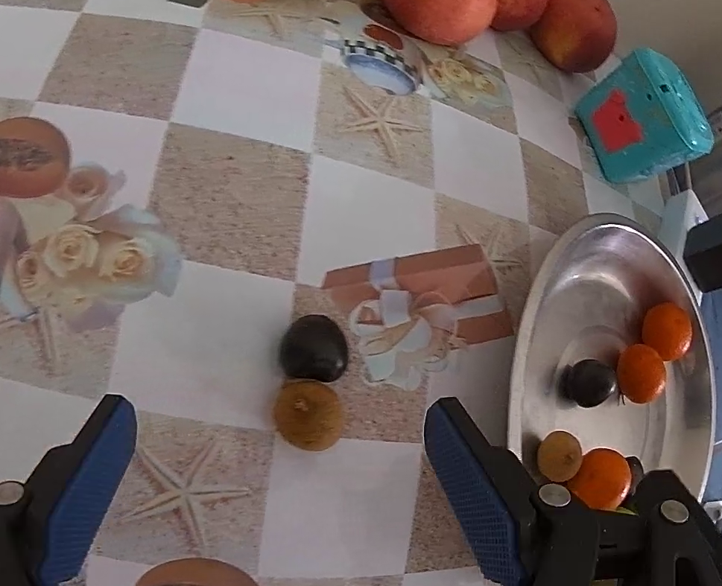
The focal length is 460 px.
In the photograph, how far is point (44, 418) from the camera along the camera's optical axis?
0.445 ft

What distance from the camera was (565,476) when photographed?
0.20 m

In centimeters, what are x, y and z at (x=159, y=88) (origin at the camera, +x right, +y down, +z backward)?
(-9.0, -9.5, -18.1)

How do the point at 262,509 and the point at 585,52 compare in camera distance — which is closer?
the point at 262,509

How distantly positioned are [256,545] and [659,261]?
0.30 meters

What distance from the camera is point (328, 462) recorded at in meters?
0.18

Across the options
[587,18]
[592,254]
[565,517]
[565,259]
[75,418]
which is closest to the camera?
[565,517]

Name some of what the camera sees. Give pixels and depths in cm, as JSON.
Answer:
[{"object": "dark plum", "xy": [314, 346], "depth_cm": 16.7}, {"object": "teal box", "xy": [641, 118], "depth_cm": 26.1}, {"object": "brown kiwi", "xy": [308, 413], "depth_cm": 15.7}]

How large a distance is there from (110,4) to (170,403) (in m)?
0.21

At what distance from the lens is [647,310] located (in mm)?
287

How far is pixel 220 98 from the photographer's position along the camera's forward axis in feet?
0.63

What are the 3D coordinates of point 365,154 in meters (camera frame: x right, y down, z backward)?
(0.003, -0.067, -0.217)

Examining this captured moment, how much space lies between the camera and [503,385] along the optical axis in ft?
0.73

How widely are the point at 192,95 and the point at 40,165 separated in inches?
3.03

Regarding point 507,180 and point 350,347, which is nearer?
point 350,347

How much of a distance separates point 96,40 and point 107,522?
0.22 m

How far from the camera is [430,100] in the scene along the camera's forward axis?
246 millimetres

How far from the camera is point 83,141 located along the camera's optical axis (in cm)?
16.3
